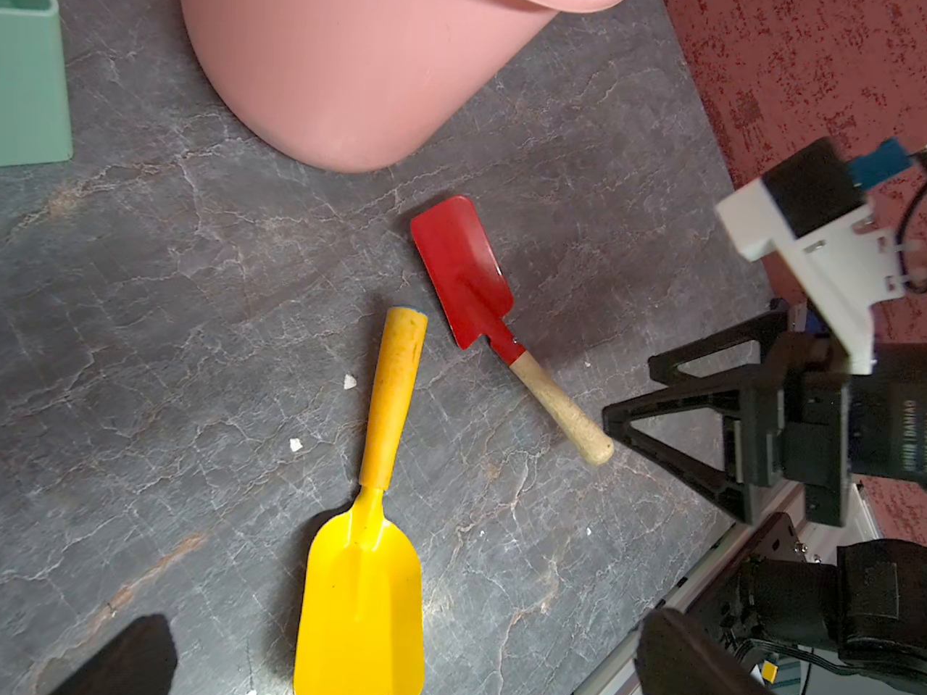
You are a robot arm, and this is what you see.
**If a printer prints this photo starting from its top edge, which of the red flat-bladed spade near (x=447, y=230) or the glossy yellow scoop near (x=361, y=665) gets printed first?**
The red flat-bladed spade

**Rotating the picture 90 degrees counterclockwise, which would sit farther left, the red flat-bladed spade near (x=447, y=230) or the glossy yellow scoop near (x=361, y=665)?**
The red flat-bladed spade

